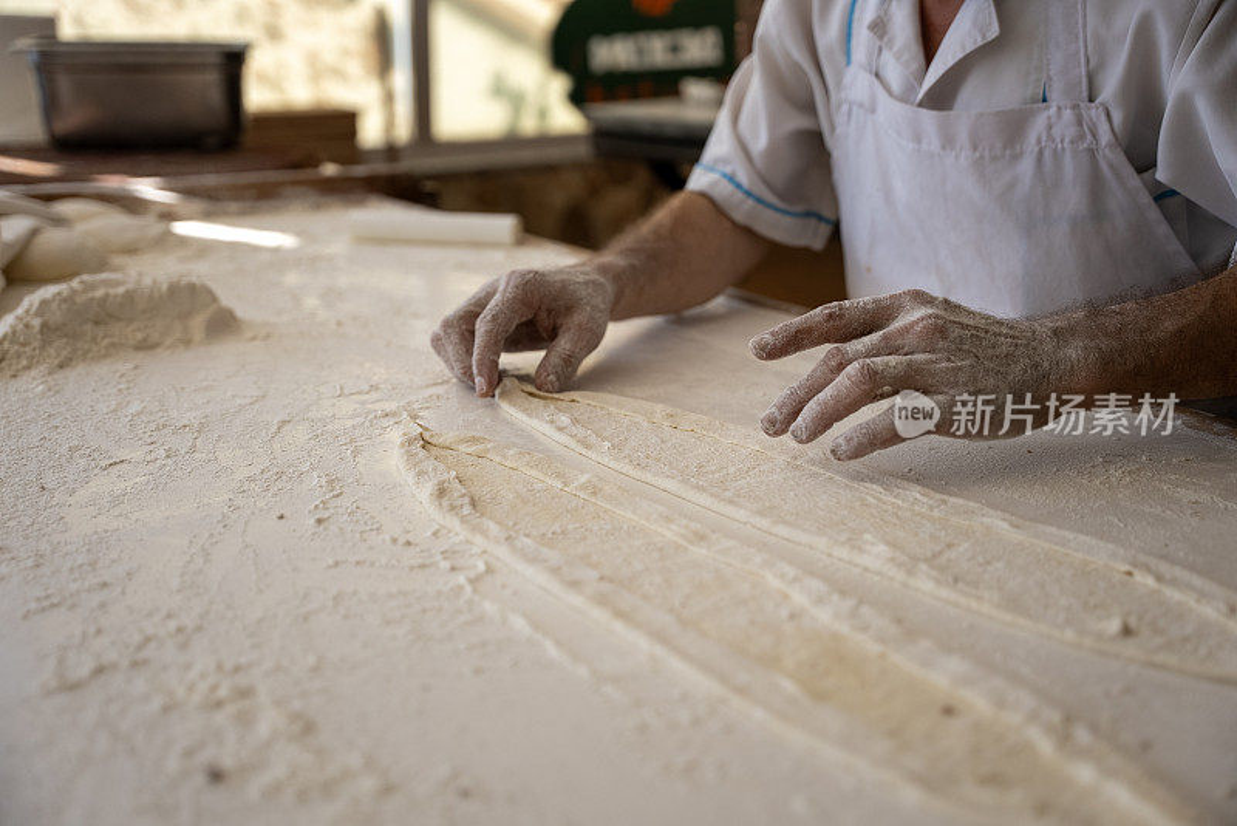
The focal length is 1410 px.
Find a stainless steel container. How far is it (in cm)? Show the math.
Pixel: (139, 93)
Edges: (39, 87), (240, 99)
Size in pixels = √((240 - 39)² + (99 - 87)²) = 201 px
Real size ≈ 31.0 cm
Distance = focal length × real size / size in pixels = 1410 × 31.0 / 201 = 217.5 cm
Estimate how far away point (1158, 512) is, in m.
1.032
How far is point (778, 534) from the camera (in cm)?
100.6
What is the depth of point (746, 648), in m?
0.892
